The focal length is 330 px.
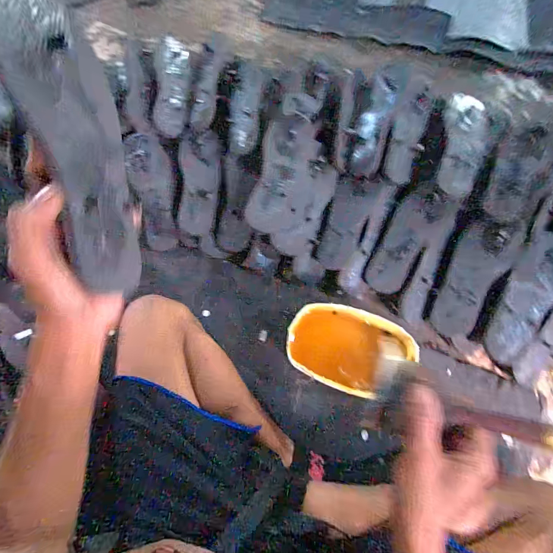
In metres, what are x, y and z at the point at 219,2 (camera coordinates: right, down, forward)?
(-0.163, -0.788, 0.954)

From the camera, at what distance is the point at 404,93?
66.2cm

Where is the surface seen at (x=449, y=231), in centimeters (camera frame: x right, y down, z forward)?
(32.0, -8.4, 61.3)

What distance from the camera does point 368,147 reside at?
0.67 metres

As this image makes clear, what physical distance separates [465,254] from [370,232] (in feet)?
0.56

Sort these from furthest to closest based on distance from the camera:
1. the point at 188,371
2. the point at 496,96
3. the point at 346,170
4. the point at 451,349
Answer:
1. the point at 496,96
2. the point at 346,170
3. the point at 451,349
4. the point at 188,371

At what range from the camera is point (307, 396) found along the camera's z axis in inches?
22.48

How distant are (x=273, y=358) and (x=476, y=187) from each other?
1.631 feet

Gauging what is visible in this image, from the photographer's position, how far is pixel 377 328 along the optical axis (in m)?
0.54

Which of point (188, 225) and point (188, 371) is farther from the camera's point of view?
point (188, 225)

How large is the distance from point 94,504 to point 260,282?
0.41m

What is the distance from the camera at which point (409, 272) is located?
60.9 centimetres

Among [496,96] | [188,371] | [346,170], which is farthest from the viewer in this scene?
[496,96]

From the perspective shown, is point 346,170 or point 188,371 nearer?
point 188,371

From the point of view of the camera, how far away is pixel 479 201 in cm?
61.4

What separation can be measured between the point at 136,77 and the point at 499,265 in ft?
2.61

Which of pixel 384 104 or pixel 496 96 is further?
pixel 496 96

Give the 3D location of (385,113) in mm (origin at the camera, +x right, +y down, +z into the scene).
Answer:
(220, -328, 669)

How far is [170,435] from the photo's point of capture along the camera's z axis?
43.4 cm

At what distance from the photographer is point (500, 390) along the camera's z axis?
0.57 meters

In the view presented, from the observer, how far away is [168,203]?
66.4 centimetres

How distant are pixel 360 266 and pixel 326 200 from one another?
14.4 centimetres

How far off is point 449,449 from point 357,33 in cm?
98.8
